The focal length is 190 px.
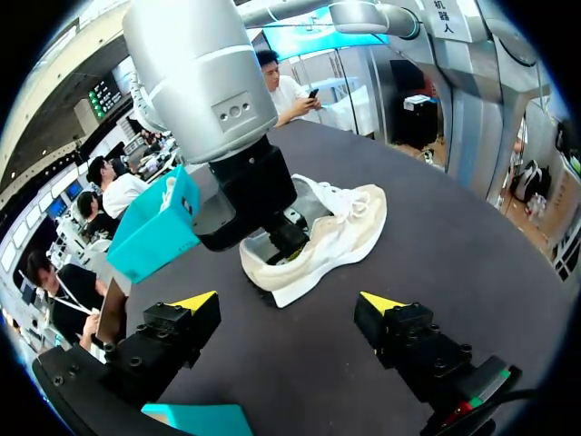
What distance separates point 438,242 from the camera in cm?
27.2

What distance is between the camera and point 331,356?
0.712 ft

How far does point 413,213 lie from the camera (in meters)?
0.335

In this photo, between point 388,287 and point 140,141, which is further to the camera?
point 140,141

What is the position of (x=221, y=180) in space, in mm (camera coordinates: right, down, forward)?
(-59, -37, 158)

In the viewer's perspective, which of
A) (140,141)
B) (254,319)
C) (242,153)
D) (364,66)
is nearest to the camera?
(242,153)

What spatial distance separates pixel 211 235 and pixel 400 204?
1.215ft

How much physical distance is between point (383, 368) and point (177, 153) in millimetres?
2711

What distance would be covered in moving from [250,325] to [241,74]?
33.6 centimetres

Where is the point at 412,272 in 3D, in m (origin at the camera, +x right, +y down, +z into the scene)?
(0.203, 0.081, 0.260)

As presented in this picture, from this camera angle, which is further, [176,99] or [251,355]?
[251,355]

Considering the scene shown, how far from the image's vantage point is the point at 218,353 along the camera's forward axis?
0.260 metres

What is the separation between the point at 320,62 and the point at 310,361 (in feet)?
14.613

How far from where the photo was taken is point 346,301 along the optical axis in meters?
0.271

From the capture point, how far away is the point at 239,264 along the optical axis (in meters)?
0.392

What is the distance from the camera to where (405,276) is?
0.261 meters

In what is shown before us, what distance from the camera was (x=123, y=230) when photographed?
0.508 meters

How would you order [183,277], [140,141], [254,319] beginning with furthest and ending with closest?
1. [140,141]
2. [183,277]
3. [254,319]

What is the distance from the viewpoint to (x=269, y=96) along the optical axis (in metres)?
0.130

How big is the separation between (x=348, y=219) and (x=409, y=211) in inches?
6.73

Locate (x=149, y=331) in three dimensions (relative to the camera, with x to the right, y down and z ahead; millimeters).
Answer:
(-55, 44, 52)

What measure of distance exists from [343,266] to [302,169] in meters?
0.360

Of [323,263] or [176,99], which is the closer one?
[176,99]
